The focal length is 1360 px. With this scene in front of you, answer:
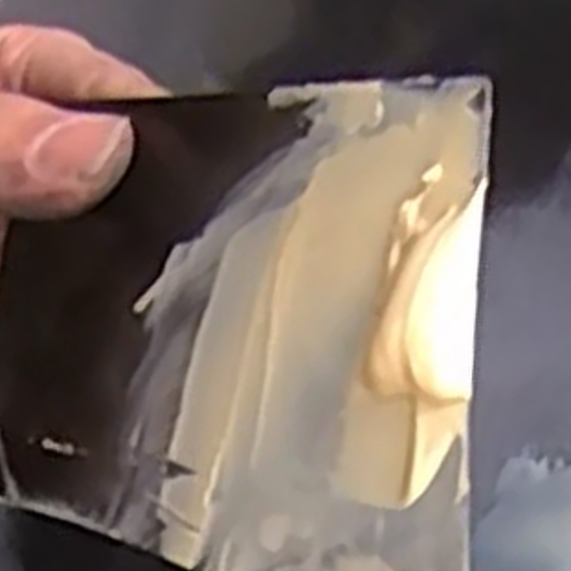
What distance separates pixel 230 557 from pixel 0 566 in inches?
8.56

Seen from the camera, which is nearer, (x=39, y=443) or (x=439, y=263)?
(x=439, y=263)

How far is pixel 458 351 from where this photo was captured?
0.170 m

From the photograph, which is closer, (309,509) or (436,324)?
(436,324)

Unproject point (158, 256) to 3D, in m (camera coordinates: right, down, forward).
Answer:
(-0.020, -0.005, 0.219)

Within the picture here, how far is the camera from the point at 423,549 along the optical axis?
0.179 m

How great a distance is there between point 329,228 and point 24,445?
89mm

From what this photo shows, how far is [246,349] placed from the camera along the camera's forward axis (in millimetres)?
203

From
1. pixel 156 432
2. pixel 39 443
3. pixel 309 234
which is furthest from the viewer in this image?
pixel 39 443

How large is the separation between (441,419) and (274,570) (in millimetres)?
41

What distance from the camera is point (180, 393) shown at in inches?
8.45

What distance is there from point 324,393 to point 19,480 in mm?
83

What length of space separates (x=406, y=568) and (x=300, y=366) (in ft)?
0.108

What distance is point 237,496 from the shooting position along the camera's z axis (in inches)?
8.07

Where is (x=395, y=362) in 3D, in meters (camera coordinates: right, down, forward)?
(0.014, 0.010, 0.173)

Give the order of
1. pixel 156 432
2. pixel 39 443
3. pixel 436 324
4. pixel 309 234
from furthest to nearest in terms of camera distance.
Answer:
pixel 39 443 → pixel 156 432 → pixel 309 234 → pixel 436 324

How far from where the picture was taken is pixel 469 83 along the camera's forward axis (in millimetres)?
171

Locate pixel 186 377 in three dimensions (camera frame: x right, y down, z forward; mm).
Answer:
(-16, 14, 214)

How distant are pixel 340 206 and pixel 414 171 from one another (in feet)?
0.048

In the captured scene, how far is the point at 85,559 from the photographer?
1.186 ft

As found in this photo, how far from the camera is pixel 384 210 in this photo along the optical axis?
0.598ft

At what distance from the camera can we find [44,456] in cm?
24.4

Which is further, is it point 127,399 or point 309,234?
point 127,399
